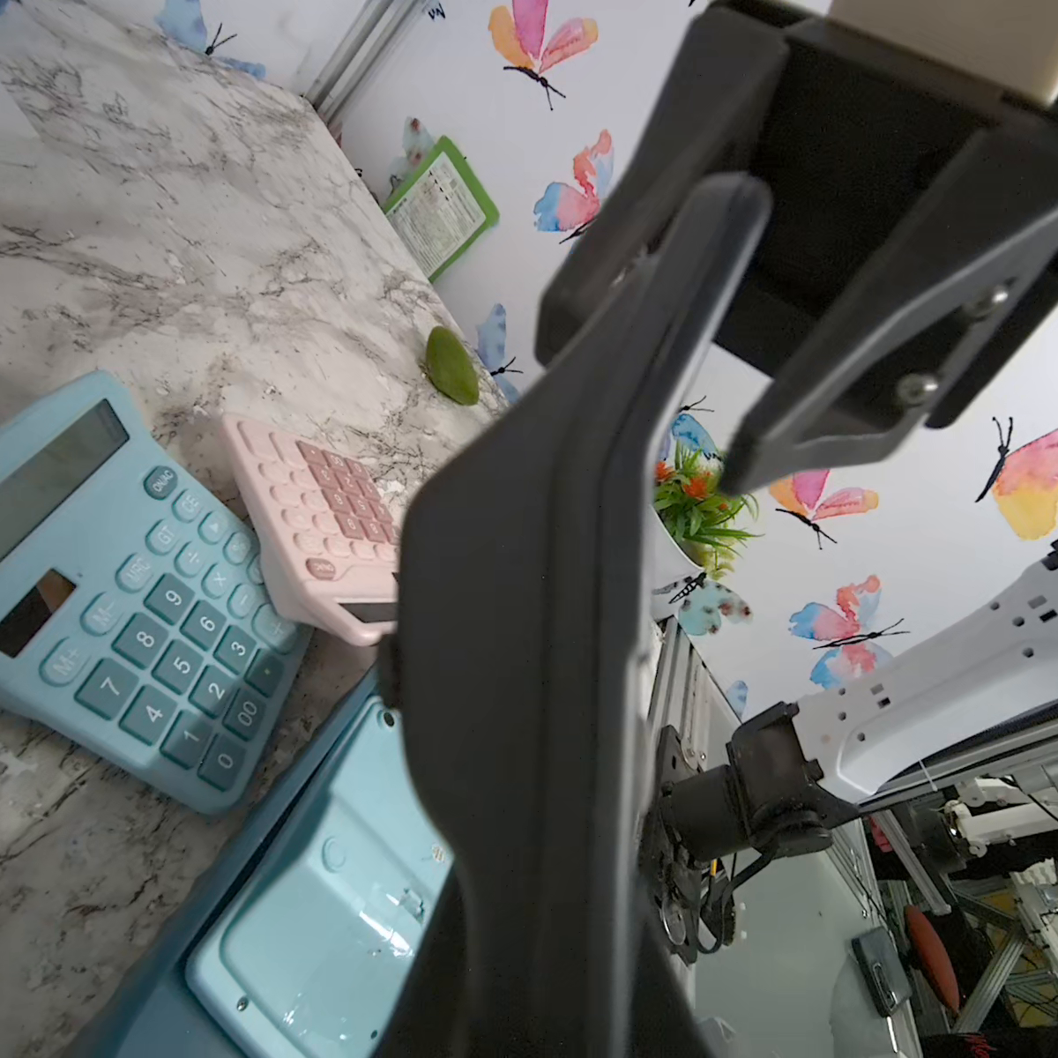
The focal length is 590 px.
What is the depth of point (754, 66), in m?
0.10
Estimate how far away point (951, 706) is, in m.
0.37
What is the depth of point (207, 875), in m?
0.20
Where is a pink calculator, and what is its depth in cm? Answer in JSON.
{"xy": [326, 531], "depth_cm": 31.5}
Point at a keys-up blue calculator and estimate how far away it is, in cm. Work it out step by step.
Location: (62, 567)
Endpoints: (9, 708), (222, 505)
Span in the image = √((222 - 9)² + (708 - 505)²) = 294 px
Real span ≈ 11.4 cm
Depth = focal length × real span / span in the image = 590 × 11.4 / 294 = 22.9 cm
